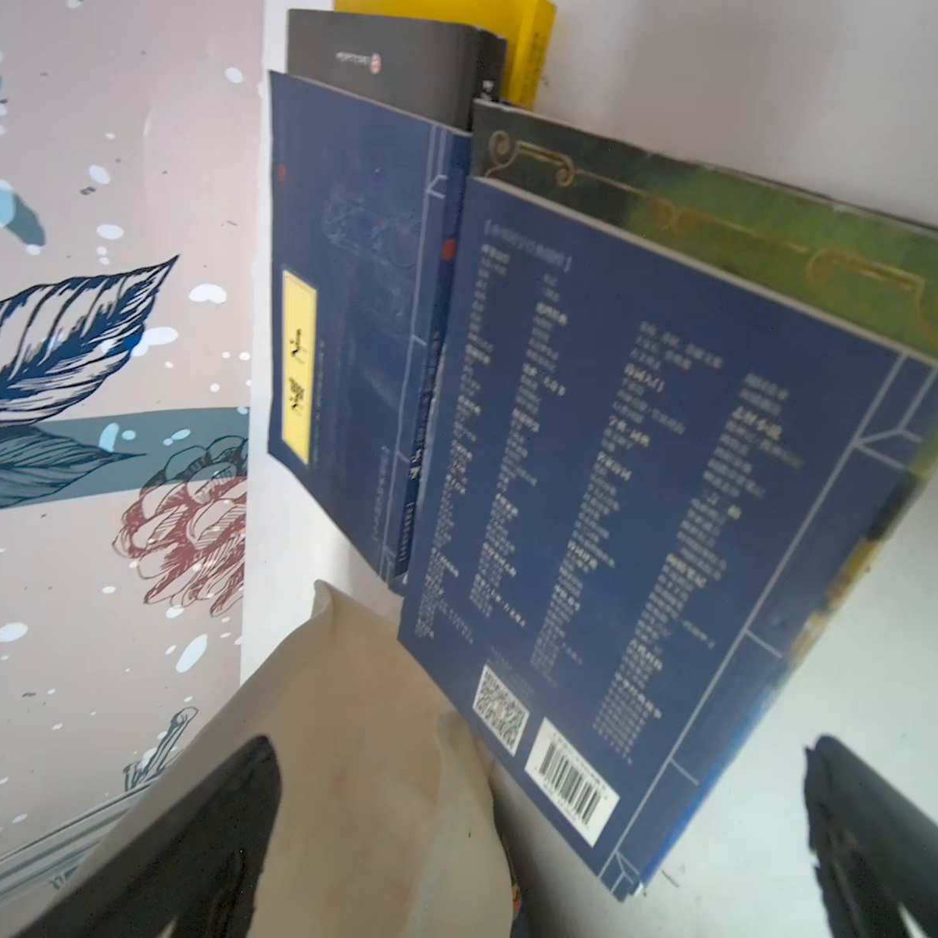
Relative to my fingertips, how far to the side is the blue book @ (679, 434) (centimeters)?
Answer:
3.2 centimeters to the right.
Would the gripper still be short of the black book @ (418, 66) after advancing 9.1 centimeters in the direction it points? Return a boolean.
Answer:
True
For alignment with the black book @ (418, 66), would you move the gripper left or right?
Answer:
Left.
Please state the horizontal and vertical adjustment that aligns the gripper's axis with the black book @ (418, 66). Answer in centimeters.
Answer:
4.6 centimeters to the left / 12.2 centimeters up.
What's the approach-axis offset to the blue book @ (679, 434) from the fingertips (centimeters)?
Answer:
5.3 centimeters.
